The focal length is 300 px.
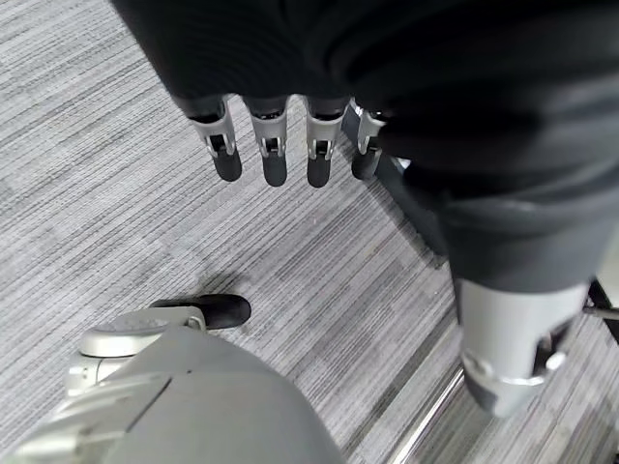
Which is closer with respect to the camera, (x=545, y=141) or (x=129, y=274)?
(x=545, y=141)

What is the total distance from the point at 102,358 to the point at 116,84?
0.568 metres

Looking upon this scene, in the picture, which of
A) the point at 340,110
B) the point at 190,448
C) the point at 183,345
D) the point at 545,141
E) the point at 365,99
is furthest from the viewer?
the point at 183,345

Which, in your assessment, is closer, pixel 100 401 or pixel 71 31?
pixel 100 401

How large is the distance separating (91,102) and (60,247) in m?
0.278

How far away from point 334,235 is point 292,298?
0.177m

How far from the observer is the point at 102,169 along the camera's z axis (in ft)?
1.868

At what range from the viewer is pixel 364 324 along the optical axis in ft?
2.381

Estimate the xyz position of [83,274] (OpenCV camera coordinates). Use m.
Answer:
(-0.421, 0.043, 0.548)

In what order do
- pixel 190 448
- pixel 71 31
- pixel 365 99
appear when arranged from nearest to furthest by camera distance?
pixel 365 99 → pixel 190 448 → pixel 71 31

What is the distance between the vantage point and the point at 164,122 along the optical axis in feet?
2.002

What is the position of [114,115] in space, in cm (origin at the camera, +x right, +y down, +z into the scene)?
(-38.8, -25.9, 58.2)

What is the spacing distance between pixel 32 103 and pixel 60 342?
43.1cm

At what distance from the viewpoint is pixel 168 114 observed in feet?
2.015

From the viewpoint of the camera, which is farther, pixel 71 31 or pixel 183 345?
pixel 71 31

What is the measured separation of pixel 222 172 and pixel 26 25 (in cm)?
70.5

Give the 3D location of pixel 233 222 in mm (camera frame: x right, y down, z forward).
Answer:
(-176, -58, 640)

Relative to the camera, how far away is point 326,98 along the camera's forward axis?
94 mm

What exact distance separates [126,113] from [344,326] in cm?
63.4

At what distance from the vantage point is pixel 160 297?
0.583m

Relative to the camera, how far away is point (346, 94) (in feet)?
0.234

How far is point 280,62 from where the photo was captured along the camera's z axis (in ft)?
0.221

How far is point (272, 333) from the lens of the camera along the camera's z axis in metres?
0.648
